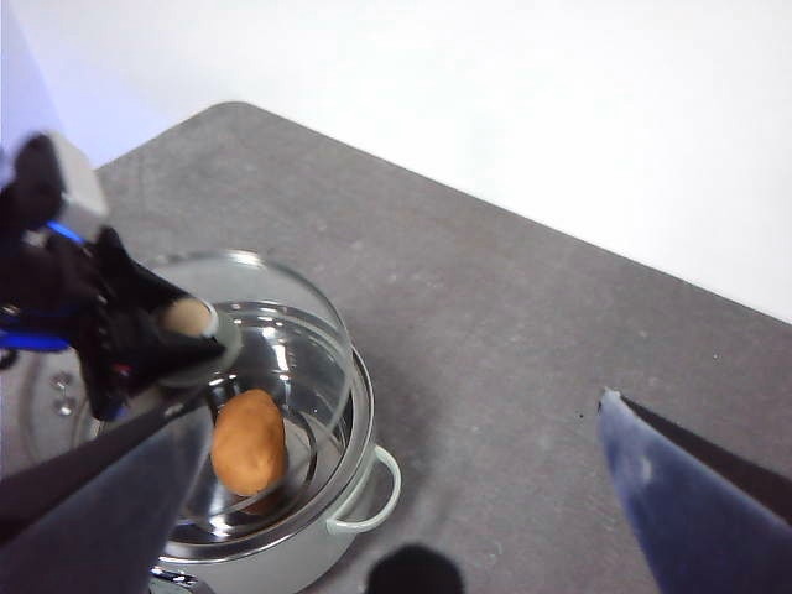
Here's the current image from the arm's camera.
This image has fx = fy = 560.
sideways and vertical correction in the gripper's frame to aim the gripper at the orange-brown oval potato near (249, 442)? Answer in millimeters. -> 131 millimeters to the left, then 214 millimeters down
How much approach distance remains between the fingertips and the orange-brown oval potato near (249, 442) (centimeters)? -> 28.0 centimeters
